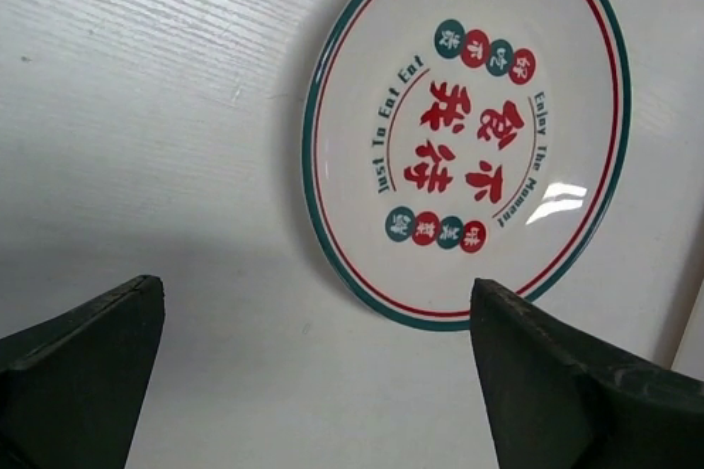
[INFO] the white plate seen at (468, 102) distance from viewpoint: 28.3 centimetres.
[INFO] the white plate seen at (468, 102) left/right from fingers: Right 7.3 centimetres.
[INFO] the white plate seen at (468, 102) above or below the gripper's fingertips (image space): Above.
